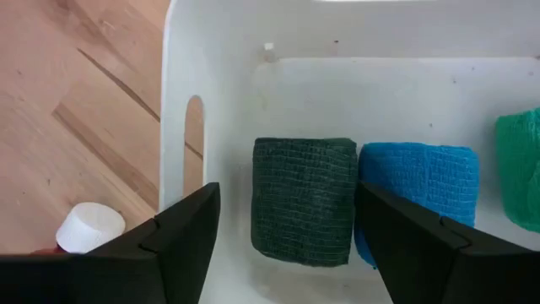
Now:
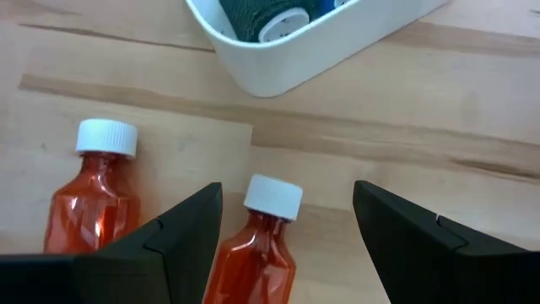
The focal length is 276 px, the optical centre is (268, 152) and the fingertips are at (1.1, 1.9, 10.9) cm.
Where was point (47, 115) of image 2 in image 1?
[62, 153]
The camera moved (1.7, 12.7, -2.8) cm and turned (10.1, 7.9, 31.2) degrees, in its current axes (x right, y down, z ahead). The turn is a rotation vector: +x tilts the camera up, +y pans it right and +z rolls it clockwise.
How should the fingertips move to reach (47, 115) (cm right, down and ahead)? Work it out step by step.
Match in image 1: (62, 153)
Lens distortion: small
Corrected for the turn = (62, 153) rotated by (-10.1, -7.9, -31.2) degrees = (34, 342)
Shift in y = 342 - 115 = 227 px
Pixels from centre = 342 - 152 = 190 px
Depth = (focal length * move down - pixels from centre * move ahead) / shift = (276 * 12.7 - 190 * (-2.8)) / 227 = (3505.2 - (-532)) / 227 = 4037.2 / 227 = 17.8 cm
Right of the camera: about -14.5 cm
Down from the camera: about -2.4 cm
From the fingertips = (right, down, depth) - fingertips = (-14.5, -2.4, 17.8) - (1.1, 1.9, 10.9) = (-15.6, -4.3, 6.9) cm
Between the fingers? no
